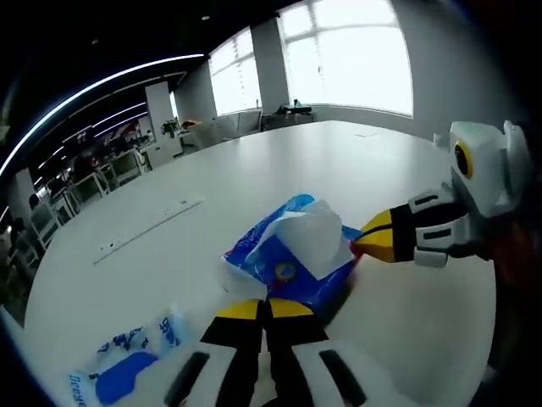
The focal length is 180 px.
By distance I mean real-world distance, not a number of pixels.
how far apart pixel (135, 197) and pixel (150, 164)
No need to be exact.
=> 2.6 meters.
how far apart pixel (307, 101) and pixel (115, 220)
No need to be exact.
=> 2.5 meters.
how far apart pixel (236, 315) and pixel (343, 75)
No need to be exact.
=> 2.4 meters.
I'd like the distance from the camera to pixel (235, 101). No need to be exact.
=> 3.1 meters.
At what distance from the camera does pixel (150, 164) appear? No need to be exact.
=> 2.4 meters.
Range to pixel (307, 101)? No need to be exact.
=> 2.1 meters.
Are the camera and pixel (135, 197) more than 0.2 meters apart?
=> Yes.
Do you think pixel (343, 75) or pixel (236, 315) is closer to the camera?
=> Pixel (236, 315).
